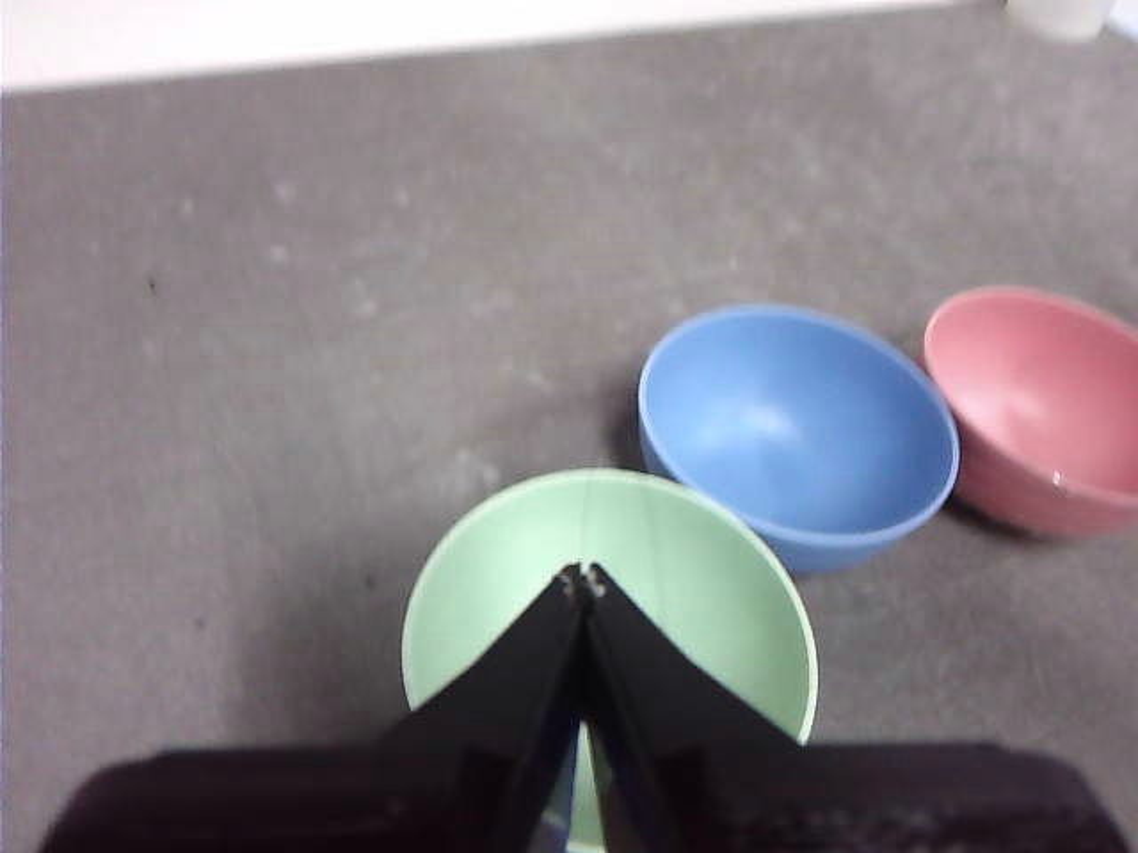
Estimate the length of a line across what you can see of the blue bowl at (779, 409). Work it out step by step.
Physical span ≈ 14.9 cm
Edges: (667, 335), (928, 518)
Span in the image = √((928 − 667)² + (518 − 335)²) = 319 px
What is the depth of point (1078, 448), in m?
0.459
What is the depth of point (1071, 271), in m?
0.598
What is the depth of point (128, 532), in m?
0.390
